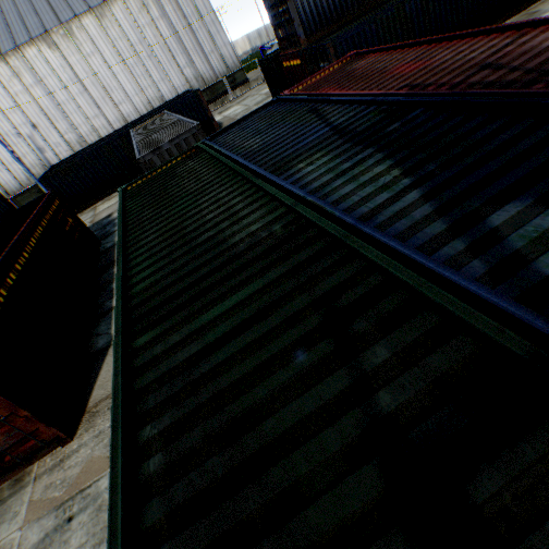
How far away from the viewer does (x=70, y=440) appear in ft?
24.1

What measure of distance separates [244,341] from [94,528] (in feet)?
16.8

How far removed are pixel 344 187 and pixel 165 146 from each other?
33.2 feet

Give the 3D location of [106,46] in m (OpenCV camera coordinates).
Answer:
(-15.49, -21.09, 33.48)

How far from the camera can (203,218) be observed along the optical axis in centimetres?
560

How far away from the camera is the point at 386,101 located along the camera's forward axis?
5.81m

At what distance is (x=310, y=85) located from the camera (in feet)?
32.2

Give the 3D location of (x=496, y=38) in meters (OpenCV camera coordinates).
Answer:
(3.95, -4.19, 6.16)

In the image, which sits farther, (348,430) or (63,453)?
(63,453)

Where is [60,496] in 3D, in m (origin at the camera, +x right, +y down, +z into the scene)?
(-3.89, 4.05, 6.41)

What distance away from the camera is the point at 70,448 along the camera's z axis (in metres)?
7.27

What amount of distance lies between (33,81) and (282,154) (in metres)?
37.5

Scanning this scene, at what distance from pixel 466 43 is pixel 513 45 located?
4.76 ft

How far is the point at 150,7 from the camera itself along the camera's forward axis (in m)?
33.6

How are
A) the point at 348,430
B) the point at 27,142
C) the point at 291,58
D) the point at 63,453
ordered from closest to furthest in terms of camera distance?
the point at 348,430
the point at 63,453
the point at 291,58
the point at 27,142

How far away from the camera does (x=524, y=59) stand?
488 cm

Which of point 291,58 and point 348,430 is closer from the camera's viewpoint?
point 348,430

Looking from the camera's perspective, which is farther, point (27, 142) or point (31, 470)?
point (27, 142)

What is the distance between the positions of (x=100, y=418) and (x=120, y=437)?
5945 millimetres

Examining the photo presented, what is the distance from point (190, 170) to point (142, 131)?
554 inches

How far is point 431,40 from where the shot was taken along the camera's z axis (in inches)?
298

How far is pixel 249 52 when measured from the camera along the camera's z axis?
257ft

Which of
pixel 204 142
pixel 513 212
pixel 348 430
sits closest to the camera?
pixel 348 430
